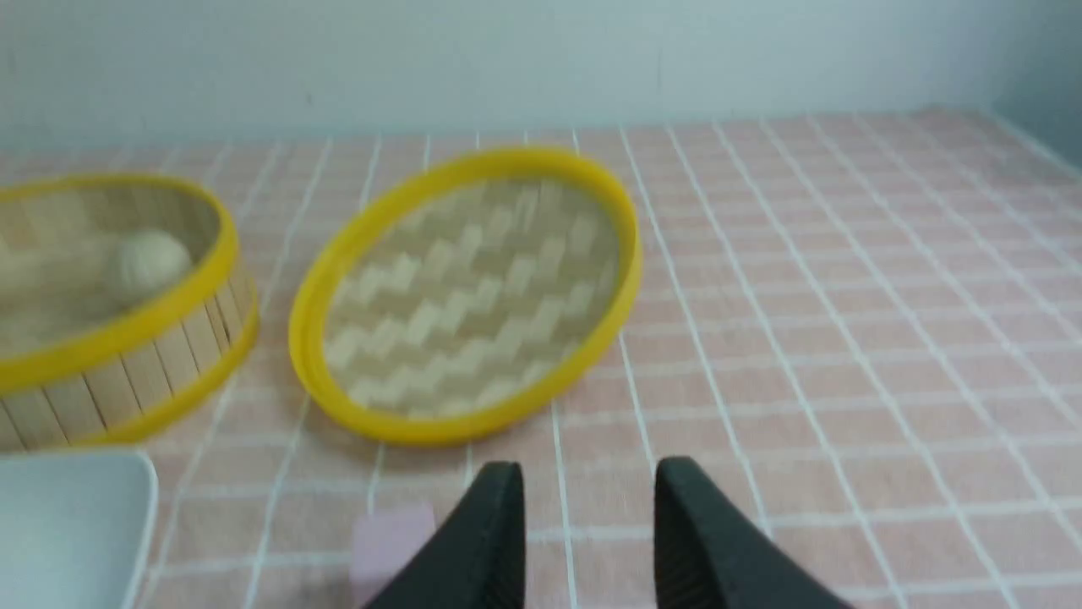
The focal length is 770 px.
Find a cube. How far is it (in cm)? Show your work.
Position in the image: (389, 542)
Edges: (349, 576), (423, 501)
Apparent span = sqrt((423 - 349)^2 + (576 - 501)^2) = 105 px
Actual span ≈ 4.4 cm
Distance = focal length * actual span / apparent span = 770 * 4.4 / 105 = 32.3 cm
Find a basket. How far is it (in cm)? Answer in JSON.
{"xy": [127, 371], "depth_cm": 41.5}
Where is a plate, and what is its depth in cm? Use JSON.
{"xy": [68, 523], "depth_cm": 37.9}
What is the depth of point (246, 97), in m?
0.750
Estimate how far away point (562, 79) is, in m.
0.758
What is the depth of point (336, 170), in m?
0.715
